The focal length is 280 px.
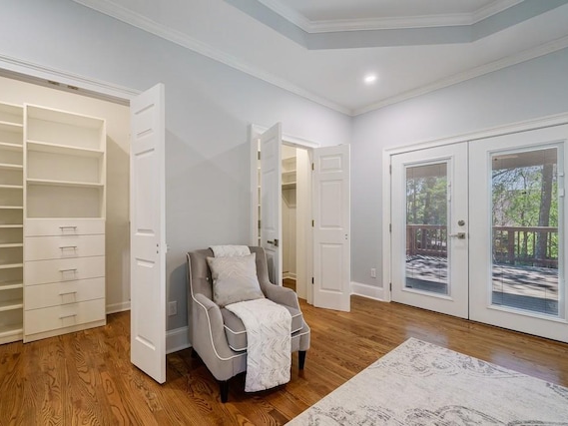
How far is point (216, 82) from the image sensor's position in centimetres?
282

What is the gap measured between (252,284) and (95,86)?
1995 mm

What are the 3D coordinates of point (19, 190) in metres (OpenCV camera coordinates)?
(-2.73, -0.24, 2.80)

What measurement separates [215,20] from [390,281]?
3693mm

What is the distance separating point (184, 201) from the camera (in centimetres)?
258

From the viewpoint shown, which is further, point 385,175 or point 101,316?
point 385,175

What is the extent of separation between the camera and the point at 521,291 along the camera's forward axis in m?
2.95

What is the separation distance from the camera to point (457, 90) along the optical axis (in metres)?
3.36

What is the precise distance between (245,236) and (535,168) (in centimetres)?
305

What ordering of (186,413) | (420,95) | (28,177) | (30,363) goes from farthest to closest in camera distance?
(420,95) → (28,177) → (30,363) → (186,413)

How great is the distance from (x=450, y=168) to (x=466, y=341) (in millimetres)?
1935

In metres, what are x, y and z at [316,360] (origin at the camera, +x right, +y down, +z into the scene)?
(0.27, 1.23, 2.33)

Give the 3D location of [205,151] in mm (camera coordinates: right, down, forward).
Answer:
(-785, -612, 2735)

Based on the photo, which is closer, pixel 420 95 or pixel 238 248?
pixel 238 248

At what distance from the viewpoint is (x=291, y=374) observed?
2135mm

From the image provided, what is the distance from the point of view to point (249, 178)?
3.06m

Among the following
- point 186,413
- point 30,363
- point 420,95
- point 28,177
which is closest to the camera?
point 186,413

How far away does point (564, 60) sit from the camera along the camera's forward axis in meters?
2.69

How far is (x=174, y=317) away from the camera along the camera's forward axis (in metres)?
2.53

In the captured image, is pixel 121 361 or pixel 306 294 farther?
pixel 306 294

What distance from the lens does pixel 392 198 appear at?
3928mm

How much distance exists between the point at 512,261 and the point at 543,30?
7.16 feet

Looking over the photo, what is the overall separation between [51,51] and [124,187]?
1856mm
